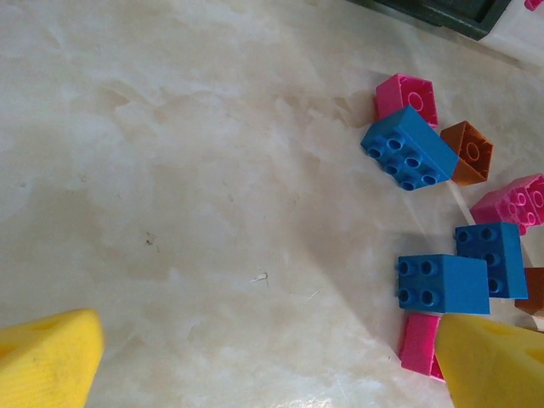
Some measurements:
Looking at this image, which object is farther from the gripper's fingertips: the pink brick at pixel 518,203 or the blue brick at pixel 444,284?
The pink brick.
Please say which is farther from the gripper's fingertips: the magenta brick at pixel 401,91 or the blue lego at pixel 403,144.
The magenta brick.
